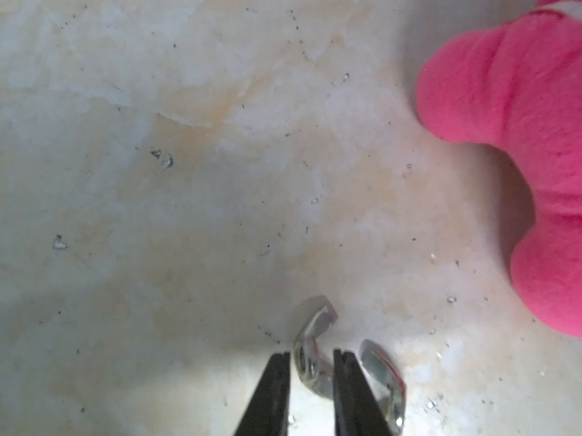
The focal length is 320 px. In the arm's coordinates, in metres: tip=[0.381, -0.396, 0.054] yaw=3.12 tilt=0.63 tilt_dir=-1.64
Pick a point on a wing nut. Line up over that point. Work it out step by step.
Wing nut: at (313, 360)
Spot straight below the gripper: (318, 334)
Offset right in the picture ≈ -0.002 m
Offset up in the picture ≈ -0.009 m
Picture right, in the arm's axes = (cos(yaw), sin(yaw)) = (cos(3.12), sin(3.12)) = (-1.000, 0.022)
Picture up, in the arm's axes = (-sin(yaw), cos(yaw)) = (-0.022, -1.000)
Move = offset right × picture right + offset up × picture up = -0.002 × (-1.000, 0.022) + (-0.009) × (-0.022, -1.000) = (0.002, 0.009) m
Goal = tip + move = (0.381, -0.396) + (0.002, 0.009) = (0.383, -0.387) m
Length of the move = √(0.002² + 0.009²) = 0.009 m
Lined up before the move (within 0.02 m)? 0.009 < 0.02, so yes
